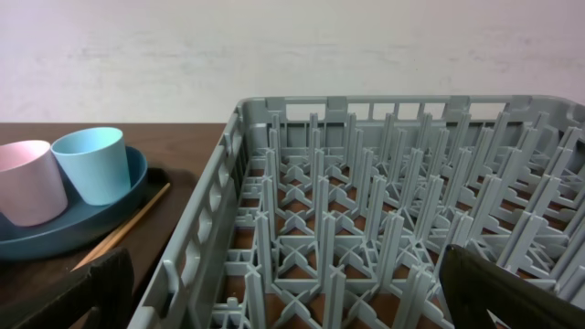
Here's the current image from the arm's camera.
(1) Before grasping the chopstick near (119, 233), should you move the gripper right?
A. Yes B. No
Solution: B. No
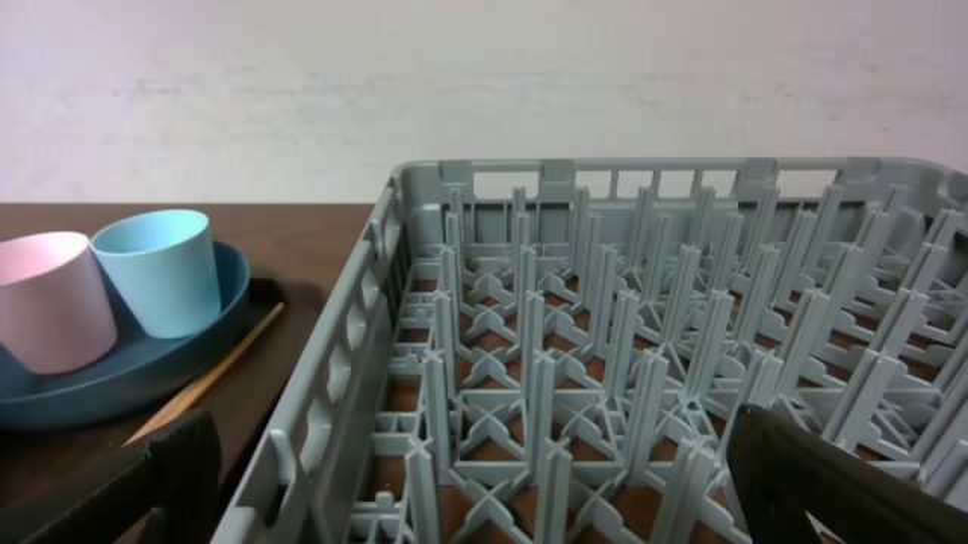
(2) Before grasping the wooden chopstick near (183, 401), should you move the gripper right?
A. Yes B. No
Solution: B. No
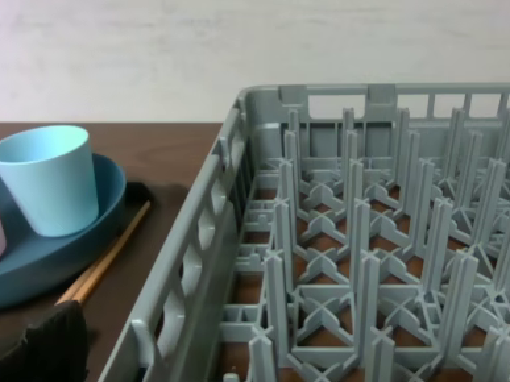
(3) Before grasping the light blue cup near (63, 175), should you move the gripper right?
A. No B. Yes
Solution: A. No
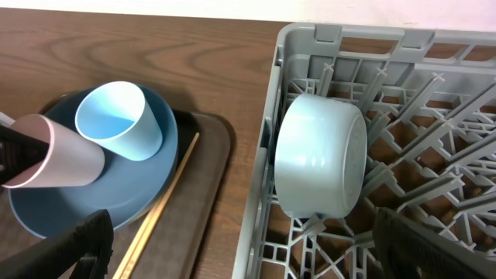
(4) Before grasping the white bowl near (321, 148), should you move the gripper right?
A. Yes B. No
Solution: A. Yes
